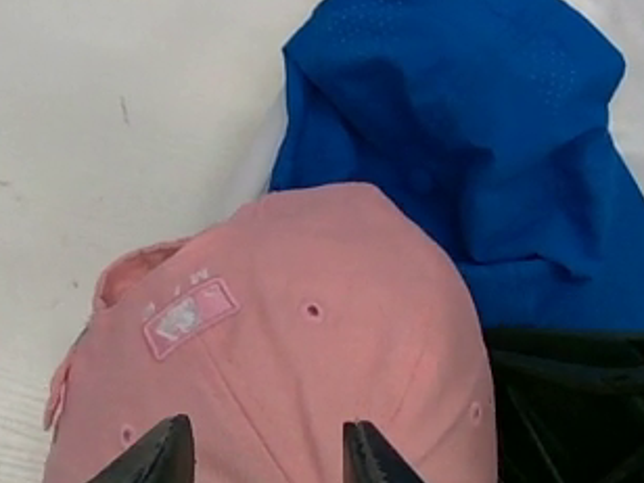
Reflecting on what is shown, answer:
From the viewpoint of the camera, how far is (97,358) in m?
0.268

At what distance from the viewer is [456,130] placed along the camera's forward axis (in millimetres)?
365

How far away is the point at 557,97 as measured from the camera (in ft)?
1.186

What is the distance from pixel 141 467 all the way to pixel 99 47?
0.456 metres

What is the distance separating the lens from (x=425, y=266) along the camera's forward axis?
0.949ft

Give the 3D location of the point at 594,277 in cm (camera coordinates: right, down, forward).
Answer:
(12.8, 1.7, 38.9)

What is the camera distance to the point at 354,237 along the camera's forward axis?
0.283 m

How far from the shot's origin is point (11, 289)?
462 millimetres

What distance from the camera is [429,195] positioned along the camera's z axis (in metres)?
0.423

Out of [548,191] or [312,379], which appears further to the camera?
[548,191]

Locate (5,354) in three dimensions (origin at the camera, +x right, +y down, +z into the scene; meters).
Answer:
(-0.177, 0.063, 0.449)

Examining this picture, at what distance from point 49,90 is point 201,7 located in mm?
116

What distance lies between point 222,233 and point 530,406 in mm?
123

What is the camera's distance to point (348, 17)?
39.1cm

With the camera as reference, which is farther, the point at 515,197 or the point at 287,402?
the point at 515,197

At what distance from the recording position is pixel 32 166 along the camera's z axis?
1.605 feet

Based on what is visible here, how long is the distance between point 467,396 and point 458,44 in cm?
16.1

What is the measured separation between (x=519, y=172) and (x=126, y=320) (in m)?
0.195

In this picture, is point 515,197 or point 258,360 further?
point 515,197

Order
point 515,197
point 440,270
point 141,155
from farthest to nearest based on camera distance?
point 141,155 > point 515,197 > point 440,270

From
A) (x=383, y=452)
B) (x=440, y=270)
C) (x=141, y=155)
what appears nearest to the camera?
(x=383, y=452)

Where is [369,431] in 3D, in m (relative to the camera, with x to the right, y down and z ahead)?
(0.008, 0.031, 0.132)

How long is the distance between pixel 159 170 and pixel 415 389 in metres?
0.299
